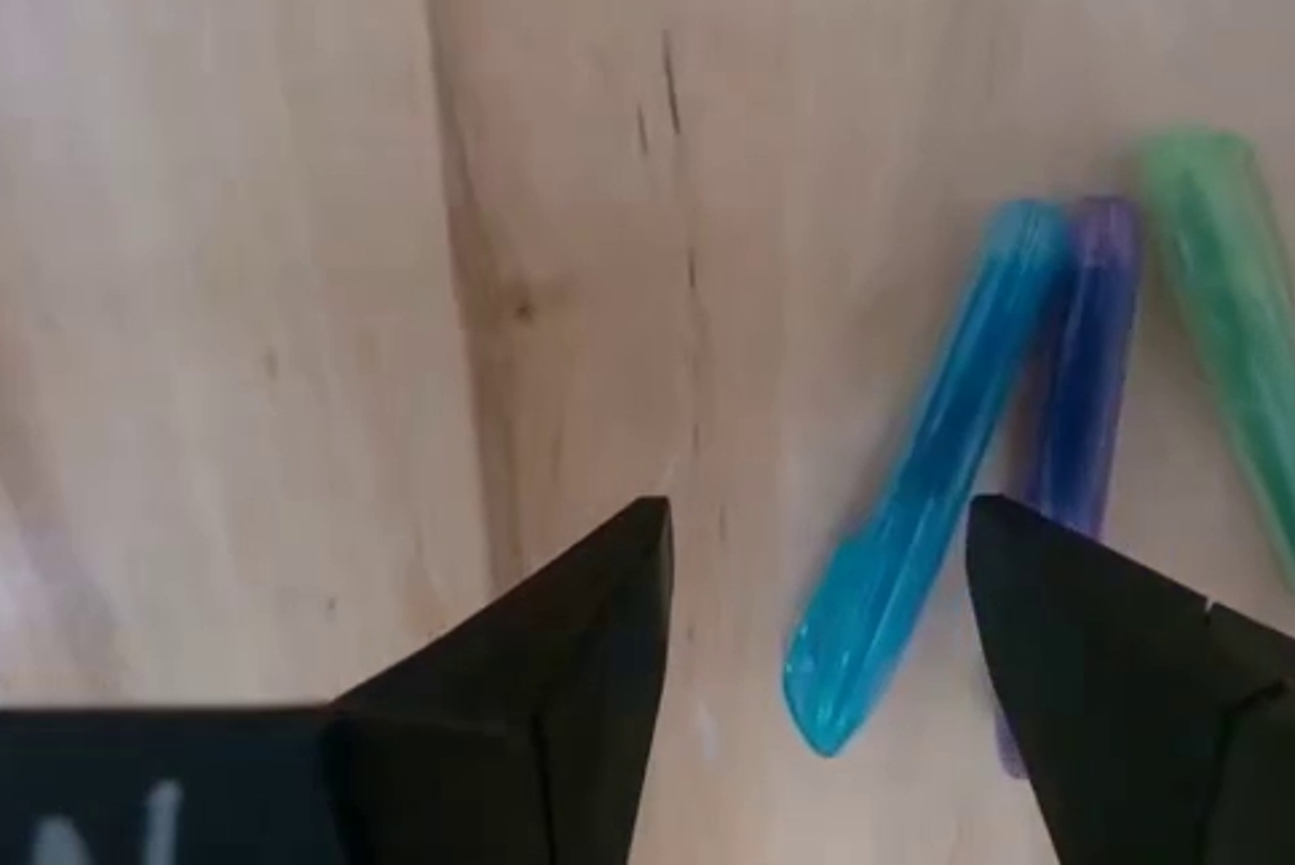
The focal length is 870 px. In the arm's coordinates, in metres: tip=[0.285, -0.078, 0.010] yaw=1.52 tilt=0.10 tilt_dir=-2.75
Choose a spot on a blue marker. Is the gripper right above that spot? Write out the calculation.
Blue marker: pixel (927, 480)
Where the gripper would land: (822, 482)
Gap right in the image ≈ 0.015 m
Gap up in the image ≈ 0.003 m
Image right, in the arm's axes = (cos(yaw), sin(yaw)) = (cos(1.52), sin(1.52)) = (0.051, 0.999)
Image up, in the arm's axes = (-sin(yaw), cos(yaw)) = (-0.999, 0.051)
Move = gap right × image right + gap up × image up = 0.015 × (0.051, 0.999) + 0.003 × (-0.999, 0.051) = (-0.002, 0.015) m
New position = tip + move = (0.285, -0.078) + (-0.002, 0.015) = (0.283, -0.063) m
Distance to move = √((-0.002)² + 0.015²) = 0.015 m
Lined up (within 0.02 m)? 0.015 < 0.02, so yes
